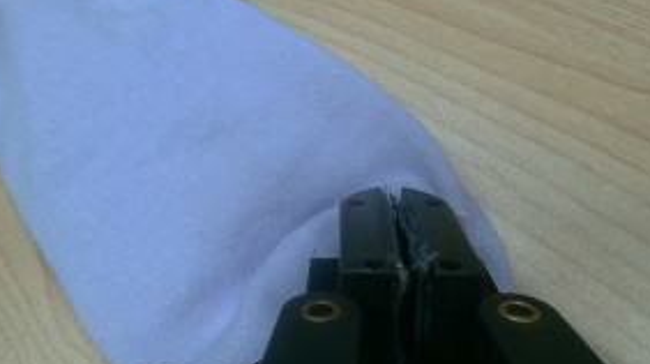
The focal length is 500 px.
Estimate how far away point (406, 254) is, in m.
0.086
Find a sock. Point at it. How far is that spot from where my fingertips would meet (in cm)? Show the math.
Where the fingertips would meet: pixel (380, 240), depth ≈ 11.2 cm
Sock: pixel (180, 132), depth ≈ 11.3 cm
Ahead = object depth - fingertip depth = 11.3 - 11.2 = 0.1 cm
Right of the fingertips ≈ -4.5 cm
Down from the fingertips ≈ -2.4 cm
Straight-line distance = sqrt(ahead^2 + right^2 + down^2) = sqrt(0.1^2 + (-4.5)^2 + (-2.4)^2) = 5.1 cm
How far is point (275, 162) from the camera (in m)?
0.103
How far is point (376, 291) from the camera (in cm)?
7.2
